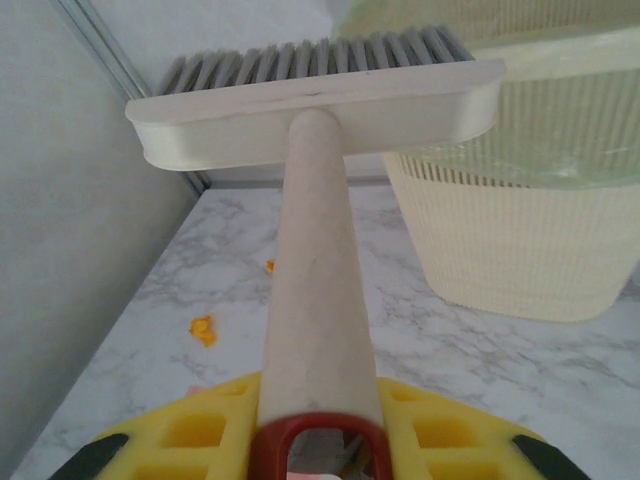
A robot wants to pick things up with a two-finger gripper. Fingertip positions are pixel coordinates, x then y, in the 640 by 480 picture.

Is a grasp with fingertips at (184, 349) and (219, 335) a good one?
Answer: No

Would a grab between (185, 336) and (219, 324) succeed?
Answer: Yes

